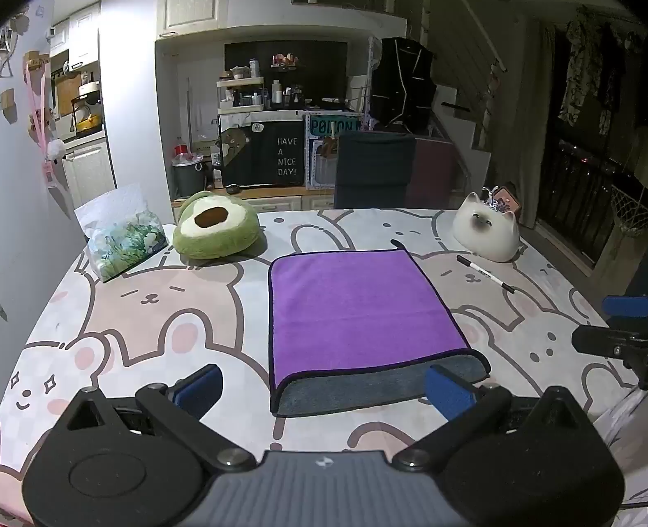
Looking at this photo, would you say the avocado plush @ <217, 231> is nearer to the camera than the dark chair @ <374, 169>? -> yes
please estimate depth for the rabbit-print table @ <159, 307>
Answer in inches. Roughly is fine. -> 19 inches
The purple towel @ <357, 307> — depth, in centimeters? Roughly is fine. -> 49 centimeters
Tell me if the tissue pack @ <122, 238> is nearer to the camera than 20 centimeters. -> no
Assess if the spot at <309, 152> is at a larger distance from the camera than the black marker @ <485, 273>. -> yes
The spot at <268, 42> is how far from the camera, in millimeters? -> 1928 millimeters
